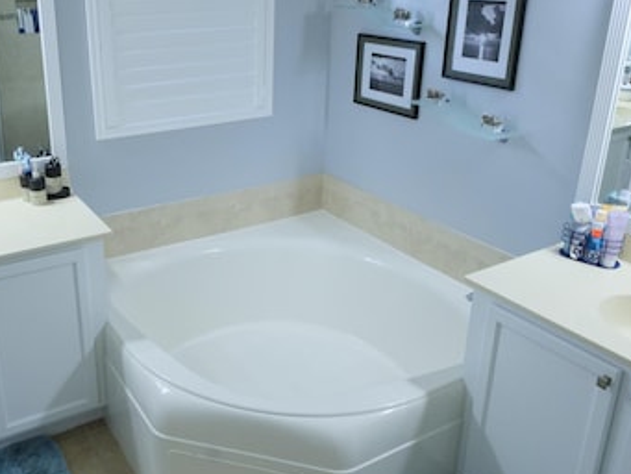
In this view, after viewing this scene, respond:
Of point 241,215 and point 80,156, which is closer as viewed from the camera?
point 80,156

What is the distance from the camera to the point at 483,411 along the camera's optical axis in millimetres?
2179

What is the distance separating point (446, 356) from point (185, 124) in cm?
142

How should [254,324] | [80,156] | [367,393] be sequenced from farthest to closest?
[254,324]
[80,156]
[367,393]

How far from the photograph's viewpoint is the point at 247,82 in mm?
2967

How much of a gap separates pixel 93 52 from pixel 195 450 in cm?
153

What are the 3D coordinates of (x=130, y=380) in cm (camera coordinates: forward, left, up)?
(221, 62, -48)

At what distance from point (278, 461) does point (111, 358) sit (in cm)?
73

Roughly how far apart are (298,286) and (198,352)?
57cm

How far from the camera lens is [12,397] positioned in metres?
2.25

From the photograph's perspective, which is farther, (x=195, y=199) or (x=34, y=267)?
(x=195, y=199)

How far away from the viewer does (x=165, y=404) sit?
2041mm

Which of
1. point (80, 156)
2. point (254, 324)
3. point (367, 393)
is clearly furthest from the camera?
point (254, 324)

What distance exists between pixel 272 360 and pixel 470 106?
4.31ft

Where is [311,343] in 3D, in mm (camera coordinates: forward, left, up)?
(3046, 27, -467)

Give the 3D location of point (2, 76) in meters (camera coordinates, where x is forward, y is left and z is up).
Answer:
(2.33, 1.16, 0.60)

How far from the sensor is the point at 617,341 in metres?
1.83

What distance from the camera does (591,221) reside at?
7.33 feet

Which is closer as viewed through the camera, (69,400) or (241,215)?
(69,400)

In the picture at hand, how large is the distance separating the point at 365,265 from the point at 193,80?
1102mm

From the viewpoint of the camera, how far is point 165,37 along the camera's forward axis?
2.66 metres

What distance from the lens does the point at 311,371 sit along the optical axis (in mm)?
2883

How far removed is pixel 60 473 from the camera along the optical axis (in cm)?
232
